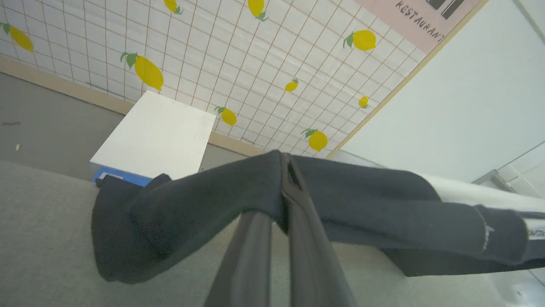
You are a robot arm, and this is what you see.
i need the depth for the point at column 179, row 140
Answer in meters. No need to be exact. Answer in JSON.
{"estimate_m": 0.58}
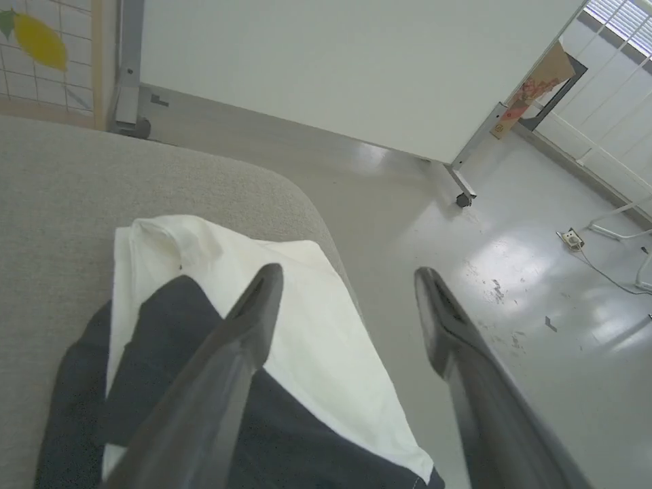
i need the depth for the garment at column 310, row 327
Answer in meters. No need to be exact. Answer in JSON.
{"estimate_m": 0.23}
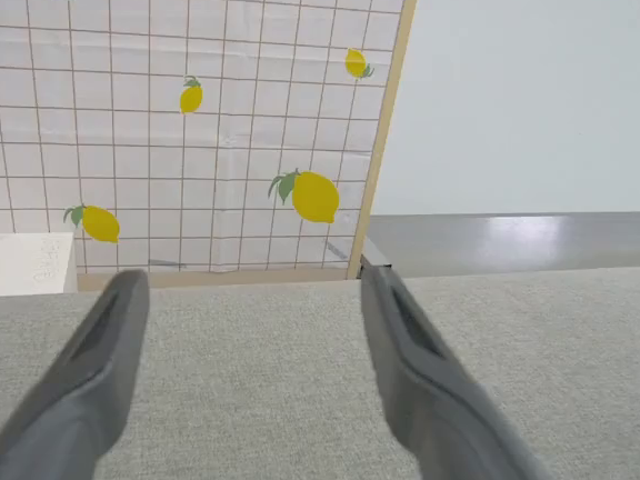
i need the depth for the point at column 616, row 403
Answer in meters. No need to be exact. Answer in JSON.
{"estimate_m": 0.30}
